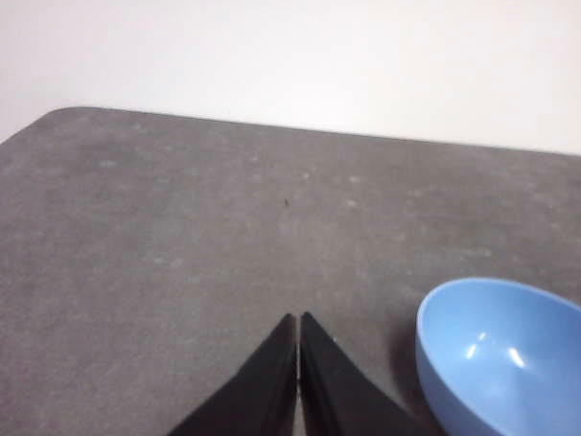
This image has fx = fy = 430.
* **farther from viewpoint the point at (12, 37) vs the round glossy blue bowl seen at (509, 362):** the point at (12, 37)
